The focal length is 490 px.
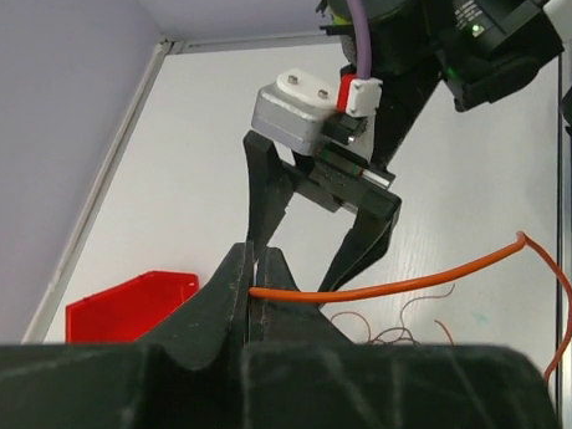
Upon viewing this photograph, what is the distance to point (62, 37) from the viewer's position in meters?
0.79

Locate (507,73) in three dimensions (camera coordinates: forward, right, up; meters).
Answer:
(0.330, 0.151, 0.096)

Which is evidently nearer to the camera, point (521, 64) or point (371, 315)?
point (521, 64)

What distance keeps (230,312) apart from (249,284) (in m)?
0.02

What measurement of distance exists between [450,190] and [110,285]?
1.731 ft

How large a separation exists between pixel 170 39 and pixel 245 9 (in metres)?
0.21

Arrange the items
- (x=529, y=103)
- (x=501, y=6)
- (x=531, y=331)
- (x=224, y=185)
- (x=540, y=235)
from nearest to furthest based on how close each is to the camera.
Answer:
(x=501, y=6), (x=531, y=331), (x=540, y=235), (x=529, y=103), (x=224, y=185)

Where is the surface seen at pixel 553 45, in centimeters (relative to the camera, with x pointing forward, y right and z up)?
(32.5, 18.0, 11.4)

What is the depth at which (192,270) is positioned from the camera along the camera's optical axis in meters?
0.73

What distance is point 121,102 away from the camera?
3.079ft

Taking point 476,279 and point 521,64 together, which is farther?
point 476,279

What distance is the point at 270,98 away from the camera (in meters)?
0.27

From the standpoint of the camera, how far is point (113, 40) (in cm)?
90.2

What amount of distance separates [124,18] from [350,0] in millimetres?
783

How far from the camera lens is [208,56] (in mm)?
938

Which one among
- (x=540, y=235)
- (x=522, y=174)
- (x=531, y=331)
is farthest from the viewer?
(x=522, y=174)

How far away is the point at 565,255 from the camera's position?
0.57 meters

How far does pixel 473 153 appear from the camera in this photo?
0.67 m

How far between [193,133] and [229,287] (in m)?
0.78

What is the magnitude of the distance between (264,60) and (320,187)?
1.888 ft

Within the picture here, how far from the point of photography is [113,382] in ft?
0.11

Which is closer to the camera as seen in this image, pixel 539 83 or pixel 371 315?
pixel 371 315

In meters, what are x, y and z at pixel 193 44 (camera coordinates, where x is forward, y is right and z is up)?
(0.995, -0.193, 0.354)
